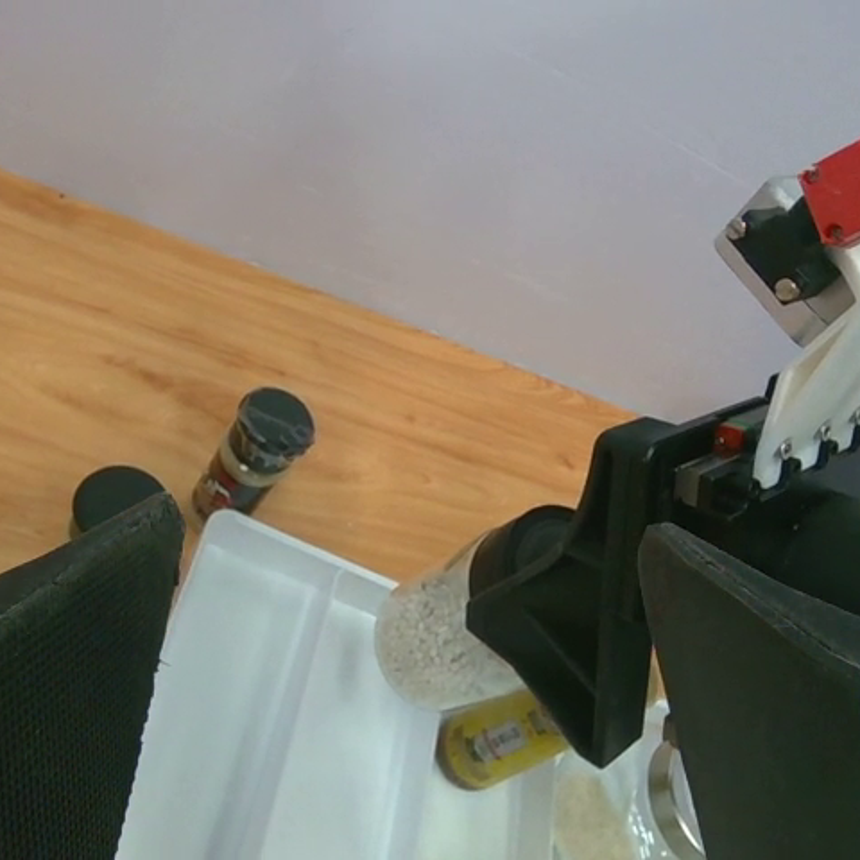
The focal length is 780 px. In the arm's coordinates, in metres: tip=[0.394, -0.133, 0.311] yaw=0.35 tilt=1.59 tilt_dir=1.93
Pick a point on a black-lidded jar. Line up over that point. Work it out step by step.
Black-lidded jar: at (271, 434)
Where the gripper would land: (107, 850)
Error right in the image ~ 0.010 m
Error up in the image ~ 0.169 m
Image right, in the arm's axes = (cos(yaw), sin(yaw)) = (cos(0.35), sin(0.35)) = (0.939, 0.343)
Image up, in the arm's axes = (-sin(yaw), cos(yaw)) = (-0.343, 0.939)
Move = error right * image right + error up * image up = 0.010 * (0.939, 0.343) + 0.169 * (-0.343, 0.939) = (-0.049, 0.162) m
Goal = tip + move = (0.394, -0.133) + (-0.049, 0.162) = (0.345, 0.029) m
Length of the move = sqrt((-0.049)**2 + 0.162**2) = 0.169 m
Lined up before the move (within 0.02 m)? 0.169 >= 0.02, so no
